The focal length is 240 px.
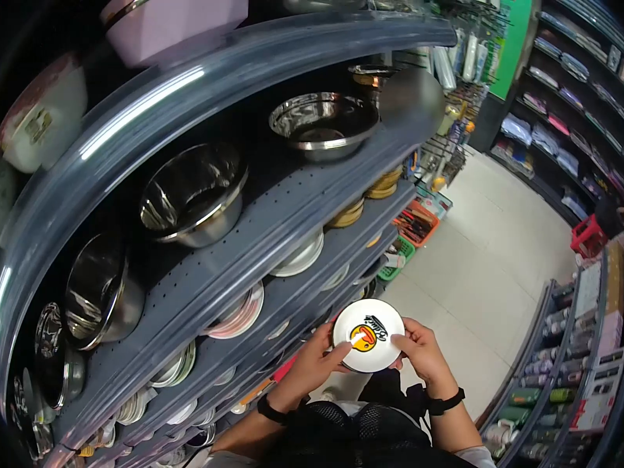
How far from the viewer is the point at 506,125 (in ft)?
6.17

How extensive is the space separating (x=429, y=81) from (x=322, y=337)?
2.063ft

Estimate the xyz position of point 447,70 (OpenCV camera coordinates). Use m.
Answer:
(0.377, -0.480, 0.488)

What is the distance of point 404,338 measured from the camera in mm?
369

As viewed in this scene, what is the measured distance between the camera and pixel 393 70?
43.9 cm

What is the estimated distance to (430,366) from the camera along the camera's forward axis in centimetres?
30.8

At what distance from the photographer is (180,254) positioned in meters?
0.33

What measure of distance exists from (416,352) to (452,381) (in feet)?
0.32

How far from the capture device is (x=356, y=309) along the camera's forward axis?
15.88 inches

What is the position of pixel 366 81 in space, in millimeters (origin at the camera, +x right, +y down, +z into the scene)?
(104, -309, 405)

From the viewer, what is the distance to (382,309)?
0.40 m

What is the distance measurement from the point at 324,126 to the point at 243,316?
404 mm

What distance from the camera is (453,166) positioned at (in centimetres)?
129.0

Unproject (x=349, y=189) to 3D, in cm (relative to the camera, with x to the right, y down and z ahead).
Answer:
(6.1, -7.4, 39.2)

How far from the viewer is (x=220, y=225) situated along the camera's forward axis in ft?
1.08
